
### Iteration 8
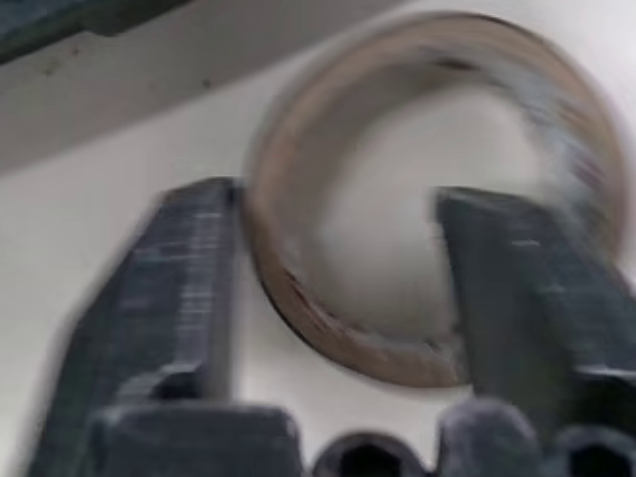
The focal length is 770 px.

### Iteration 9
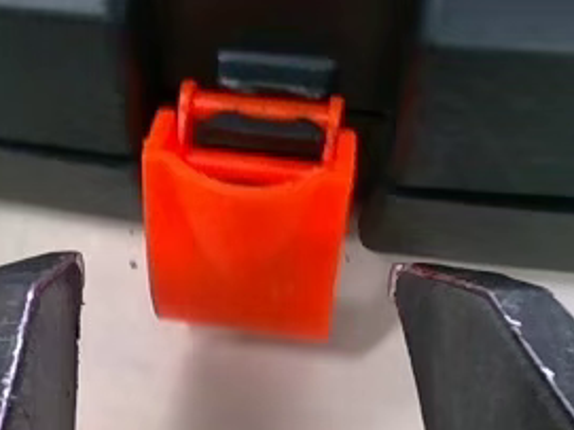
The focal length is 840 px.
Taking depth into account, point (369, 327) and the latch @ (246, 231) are 40 mm apart.
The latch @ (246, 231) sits 114 mm from the camera.
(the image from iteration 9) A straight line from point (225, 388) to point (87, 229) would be 41 mm long.
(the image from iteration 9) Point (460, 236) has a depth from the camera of 138 mm.
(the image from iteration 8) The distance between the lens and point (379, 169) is 117 mm.
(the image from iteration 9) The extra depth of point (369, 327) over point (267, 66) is 27 mm.
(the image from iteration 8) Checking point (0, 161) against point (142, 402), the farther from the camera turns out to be point (0, 161).
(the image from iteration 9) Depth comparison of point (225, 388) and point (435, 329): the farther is point (225, 388).
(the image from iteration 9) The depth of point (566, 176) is 120 mm.
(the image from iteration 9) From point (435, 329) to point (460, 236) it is 32 mm.
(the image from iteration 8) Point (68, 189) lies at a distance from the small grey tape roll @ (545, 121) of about 72 mm.
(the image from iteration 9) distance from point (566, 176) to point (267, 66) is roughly 43 mm
